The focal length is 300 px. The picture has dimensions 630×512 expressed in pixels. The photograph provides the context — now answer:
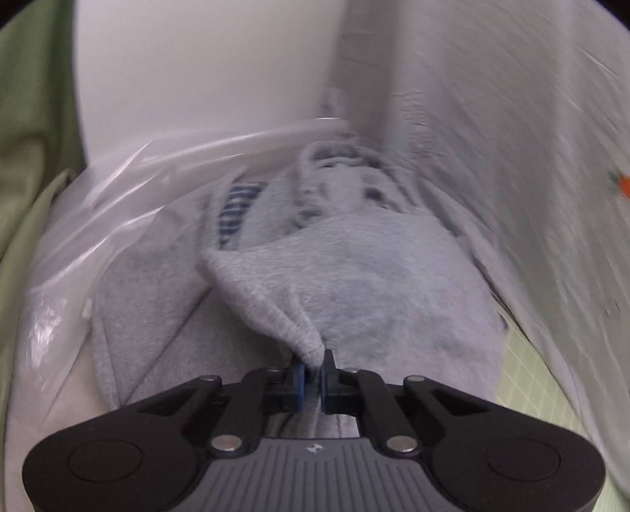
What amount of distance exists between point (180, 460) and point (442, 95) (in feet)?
1.526

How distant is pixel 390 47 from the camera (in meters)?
0.348

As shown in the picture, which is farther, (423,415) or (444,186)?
(444,186)

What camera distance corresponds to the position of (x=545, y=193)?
1.021ft

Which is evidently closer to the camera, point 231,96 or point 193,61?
point 193,61

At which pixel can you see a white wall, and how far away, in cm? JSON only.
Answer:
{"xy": [195, 69], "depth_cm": 27.2}

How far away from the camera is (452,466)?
44mm

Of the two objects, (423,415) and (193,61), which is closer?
(423,415)

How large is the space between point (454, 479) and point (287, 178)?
0.270 metres

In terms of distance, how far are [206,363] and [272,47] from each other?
0.388 metres

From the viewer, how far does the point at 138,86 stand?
23.1 cm

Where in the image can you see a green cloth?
[28, 136]

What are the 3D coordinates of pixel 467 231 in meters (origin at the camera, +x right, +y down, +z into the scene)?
(0.237, -0.042, 0.421)

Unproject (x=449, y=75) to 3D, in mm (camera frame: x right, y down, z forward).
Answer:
(187, -261, 332)

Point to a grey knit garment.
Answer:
[354, 284]

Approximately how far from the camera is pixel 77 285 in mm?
218

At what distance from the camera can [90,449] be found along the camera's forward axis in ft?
0.136

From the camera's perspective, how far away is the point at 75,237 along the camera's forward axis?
22.6cm

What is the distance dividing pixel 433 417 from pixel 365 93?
47.5cm

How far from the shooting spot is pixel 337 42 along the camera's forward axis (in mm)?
404
